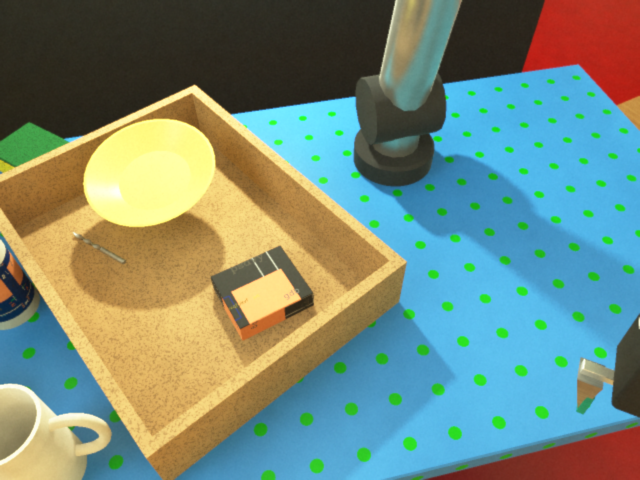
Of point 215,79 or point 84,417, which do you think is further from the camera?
point 215,79

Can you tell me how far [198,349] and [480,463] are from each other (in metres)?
0.304

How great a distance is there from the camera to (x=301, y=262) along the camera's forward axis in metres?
0.651

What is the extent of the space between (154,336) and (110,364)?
0.051 metres

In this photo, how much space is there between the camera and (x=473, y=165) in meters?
0.760

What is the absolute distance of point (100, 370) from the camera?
0.487 m

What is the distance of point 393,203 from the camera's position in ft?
2.346

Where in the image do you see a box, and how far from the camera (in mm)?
(262, 292), 594 mm

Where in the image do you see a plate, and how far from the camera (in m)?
(149,172), 0.663 m

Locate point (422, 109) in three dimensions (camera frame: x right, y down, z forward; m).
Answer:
(0.123, -0.156, 0.659)

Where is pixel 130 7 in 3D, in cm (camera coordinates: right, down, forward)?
(-28.7, -35.3, 83.4)

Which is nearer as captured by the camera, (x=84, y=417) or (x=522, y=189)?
(x=84, y=417)

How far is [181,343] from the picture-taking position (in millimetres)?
584

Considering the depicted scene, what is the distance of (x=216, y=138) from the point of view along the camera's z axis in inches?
29.92

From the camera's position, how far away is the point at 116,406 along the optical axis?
466 mm

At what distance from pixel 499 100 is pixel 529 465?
789mm

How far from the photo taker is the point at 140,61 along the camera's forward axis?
903mm

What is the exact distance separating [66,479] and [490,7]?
0.951m

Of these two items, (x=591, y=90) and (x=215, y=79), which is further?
(x=215, y=79)
